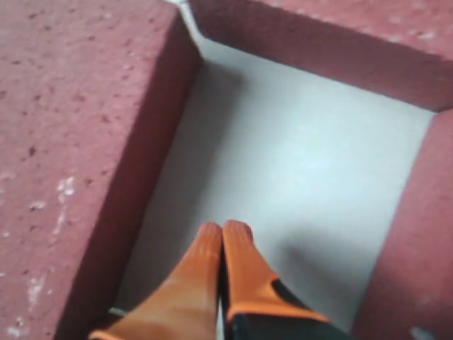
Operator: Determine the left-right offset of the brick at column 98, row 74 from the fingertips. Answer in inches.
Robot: Left by 1.7 in
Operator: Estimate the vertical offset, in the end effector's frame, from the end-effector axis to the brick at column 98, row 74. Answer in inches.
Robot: Up by 2.2 in
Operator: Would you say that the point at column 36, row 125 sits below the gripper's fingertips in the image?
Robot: No
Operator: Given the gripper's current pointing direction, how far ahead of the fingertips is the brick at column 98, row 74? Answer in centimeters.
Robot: ~1.9 cm
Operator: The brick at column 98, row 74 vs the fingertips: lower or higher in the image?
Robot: Higher
